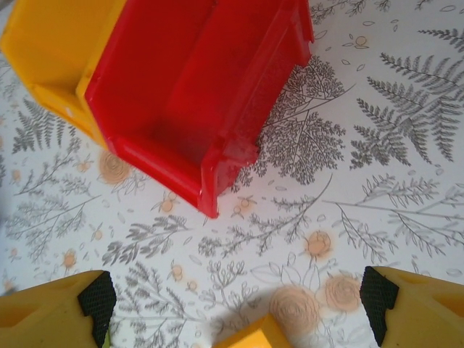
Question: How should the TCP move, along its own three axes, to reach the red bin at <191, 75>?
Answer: Left 40 mm, then up 43 mm, then forward 211 mm

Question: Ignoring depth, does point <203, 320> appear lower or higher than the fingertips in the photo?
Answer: Lower

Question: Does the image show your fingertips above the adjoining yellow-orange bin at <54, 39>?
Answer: No

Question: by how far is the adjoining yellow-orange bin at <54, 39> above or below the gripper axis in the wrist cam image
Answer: Up 75 mm

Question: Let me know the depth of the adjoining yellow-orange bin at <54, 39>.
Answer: About 272 mm

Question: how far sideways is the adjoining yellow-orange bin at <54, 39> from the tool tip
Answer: Left 174 mm

